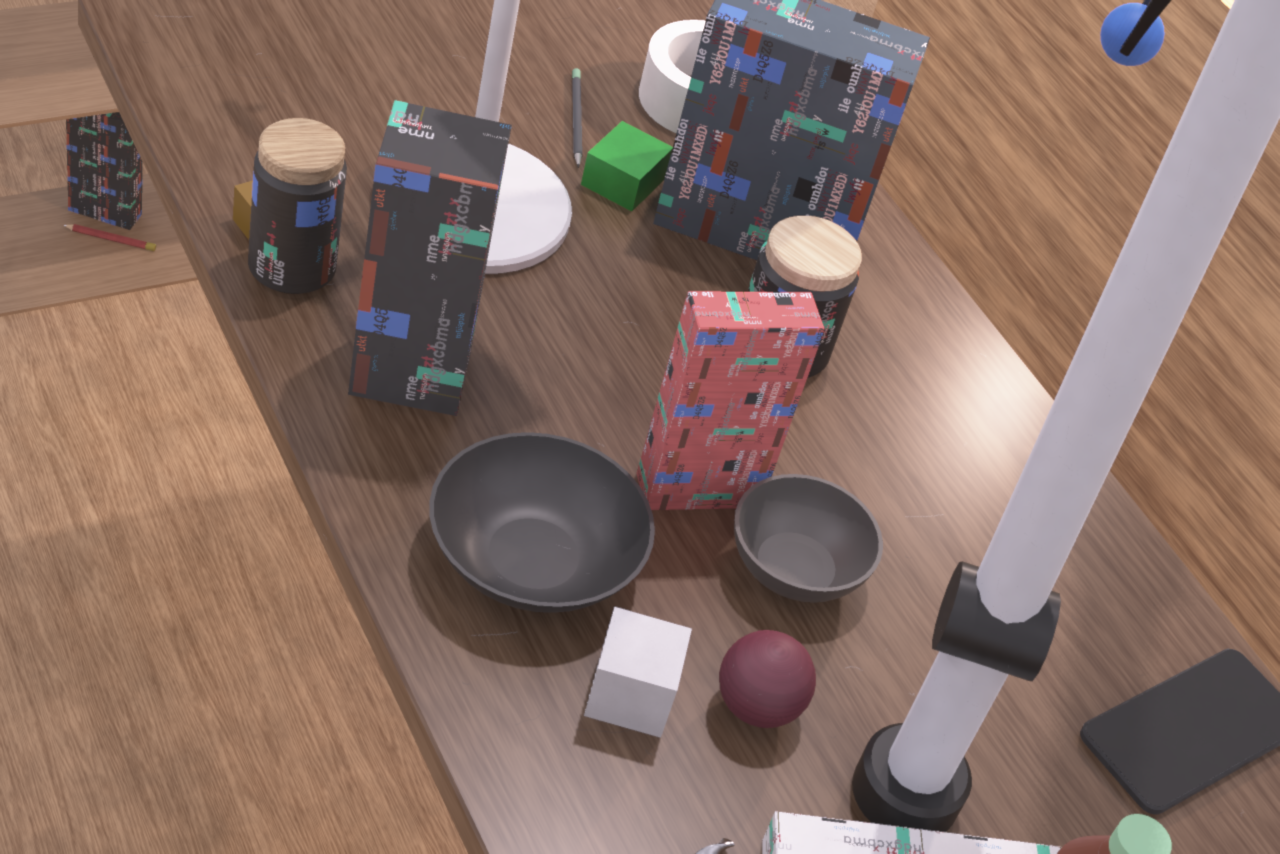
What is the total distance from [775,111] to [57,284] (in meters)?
1.308

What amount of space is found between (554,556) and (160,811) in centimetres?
86.2

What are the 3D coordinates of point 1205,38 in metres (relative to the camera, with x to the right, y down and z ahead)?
(0.492, -0.338, 1.691)

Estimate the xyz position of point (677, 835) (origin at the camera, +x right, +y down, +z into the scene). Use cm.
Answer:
(2.3, 24.9, 118.7)

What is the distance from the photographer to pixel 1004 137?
1.964 m

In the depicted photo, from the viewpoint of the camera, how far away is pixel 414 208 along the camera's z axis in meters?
1.259

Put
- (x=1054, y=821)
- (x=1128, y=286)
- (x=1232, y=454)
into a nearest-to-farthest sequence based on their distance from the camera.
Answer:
1. (x=1128, y=286)
2. (x=1054, y=821)
3. (x=1232, y=454)

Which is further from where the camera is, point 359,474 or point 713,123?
point 713,123

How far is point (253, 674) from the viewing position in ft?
6.990

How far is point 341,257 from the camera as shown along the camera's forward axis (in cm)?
148.4

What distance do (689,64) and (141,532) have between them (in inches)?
36.02

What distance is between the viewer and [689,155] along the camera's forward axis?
1.525 meters

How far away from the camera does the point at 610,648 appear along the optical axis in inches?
47.69

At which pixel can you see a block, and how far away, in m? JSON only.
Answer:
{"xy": [638, 672], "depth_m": 1.203}

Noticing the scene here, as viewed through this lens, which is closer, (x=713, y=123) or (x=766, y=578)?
(x=766, y=578)

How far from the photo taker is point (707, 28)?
1.444 meters

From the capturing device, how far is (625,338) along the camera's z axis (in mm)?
1482

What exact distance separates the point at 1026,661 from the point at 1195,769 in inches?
10.65

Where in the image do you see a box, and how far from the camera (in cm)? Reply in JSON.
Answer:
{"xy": [727, 396], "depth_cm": 129.2}
